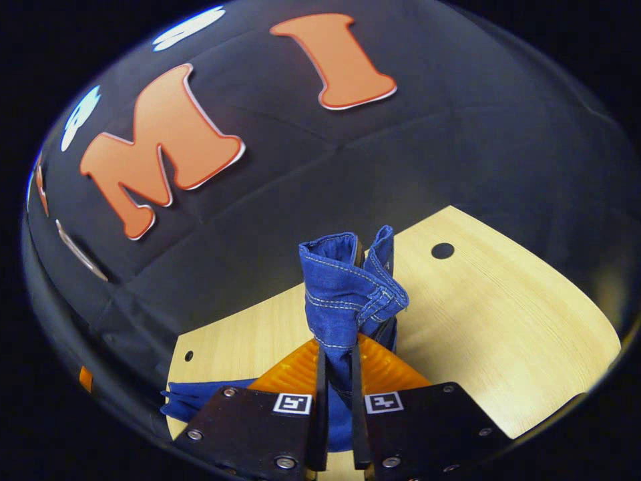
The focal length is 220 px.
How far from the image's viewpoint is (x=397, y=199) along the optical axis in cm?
49.4

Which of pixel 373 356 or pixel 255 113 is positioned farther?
pixel 255 113

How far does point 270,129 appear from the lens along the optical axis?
328 mm

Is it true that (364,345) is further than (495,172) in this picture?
No

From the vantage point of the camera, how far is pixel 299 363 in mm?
98

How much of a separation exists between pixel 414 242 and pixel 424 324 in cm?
26.5

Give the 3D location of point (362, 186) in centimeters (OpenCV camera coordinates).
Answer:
(8.9, -13.5, 44.5)

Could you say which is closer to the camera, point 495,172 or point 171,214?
point 171,214

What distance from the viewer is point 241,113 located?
0.29 m

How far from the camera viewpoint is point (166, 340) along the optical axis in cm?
60.2

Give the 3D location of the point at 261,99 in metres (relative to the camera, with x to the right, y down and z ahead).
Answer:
(-0.108, -0.281, 0.287)

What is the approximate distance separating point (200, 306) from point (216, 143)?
514 millimetres

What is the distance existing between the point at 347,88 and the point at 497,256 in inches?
19.33

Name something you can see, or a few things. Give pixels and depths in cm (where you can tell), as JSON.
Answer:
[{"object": "jeans", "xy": [349, 294]}, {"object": "table", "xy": [506, 314], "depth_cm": 23.6}]

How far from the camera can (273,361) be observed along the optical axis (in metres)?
0.41

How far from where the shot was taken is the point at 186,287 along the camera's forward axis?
0.49m

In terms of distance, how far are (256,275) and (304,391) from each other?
19.15 inches

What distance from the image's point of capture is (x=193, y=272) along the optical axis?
471 mm
